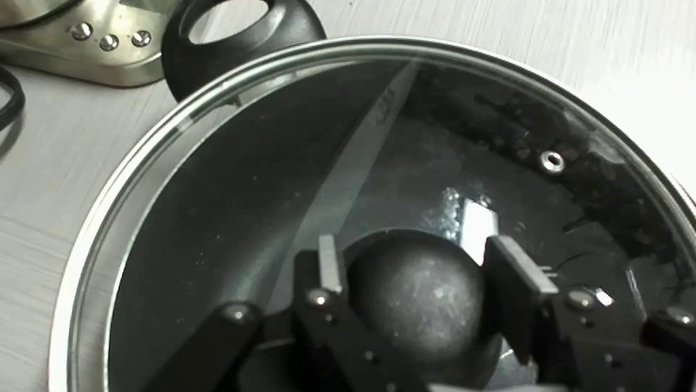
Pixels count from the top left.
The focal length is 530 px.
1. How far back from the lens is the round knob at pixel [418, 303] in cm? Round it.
about 15 centimetres
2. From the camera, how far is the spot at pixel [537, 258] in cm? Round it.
about 21 centimetres
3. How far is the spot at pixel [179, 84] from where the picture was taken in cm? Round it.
about 27 centimetres
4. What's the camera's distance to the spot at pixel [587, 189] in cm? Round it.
about 22 centimetres
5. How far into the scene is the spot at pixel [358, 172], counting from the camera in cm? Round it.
about 23 centimetres
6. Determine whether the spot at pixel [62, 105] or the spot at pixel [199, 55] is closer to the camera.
the spot at pixel [199, 55]
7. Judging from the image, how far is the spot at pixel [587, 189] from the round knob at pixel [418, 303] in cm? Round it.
about 11 centimetres
